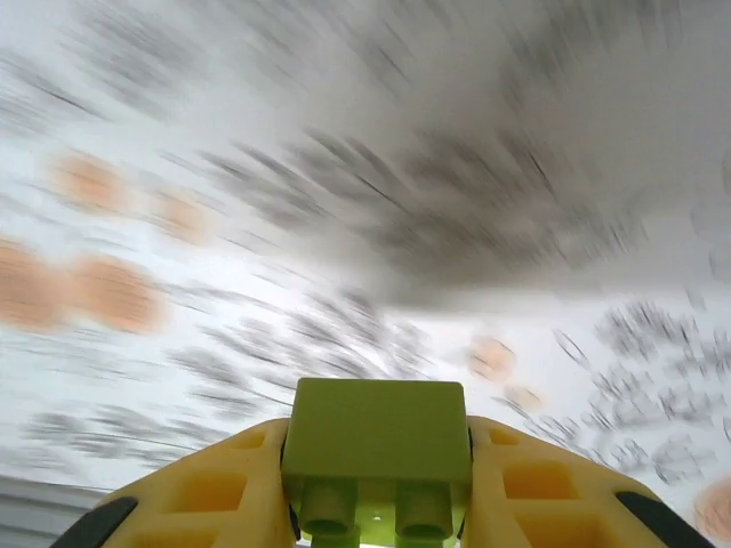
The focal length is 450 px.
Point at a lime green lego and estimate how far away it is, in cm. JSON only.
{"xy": [377, 462], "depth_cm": 7.1}
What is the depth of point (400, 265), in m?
0.121
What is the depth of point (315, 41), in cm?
9.8
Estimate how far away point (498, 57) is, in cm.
9.3
